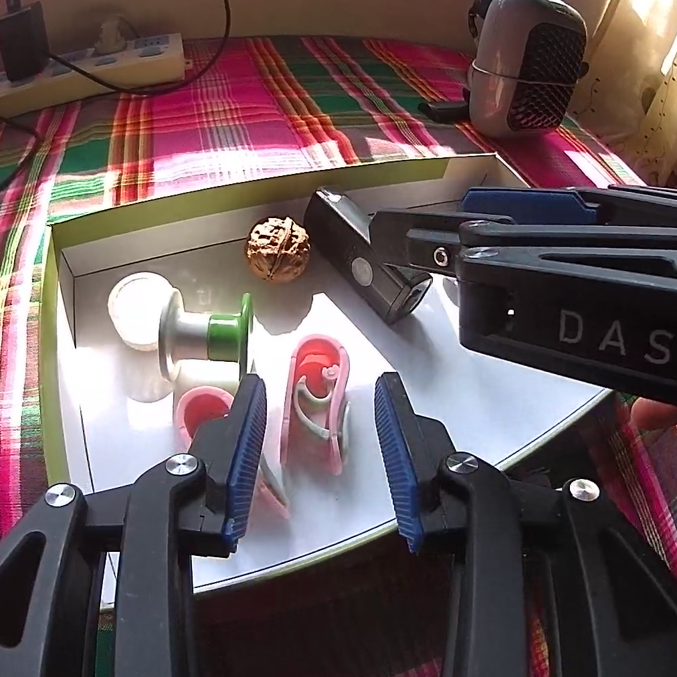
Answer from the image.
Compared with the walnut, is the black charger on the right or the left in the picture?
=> left
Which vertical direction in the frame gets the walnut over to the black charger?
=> up
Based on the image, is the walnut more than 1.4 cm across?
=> yes
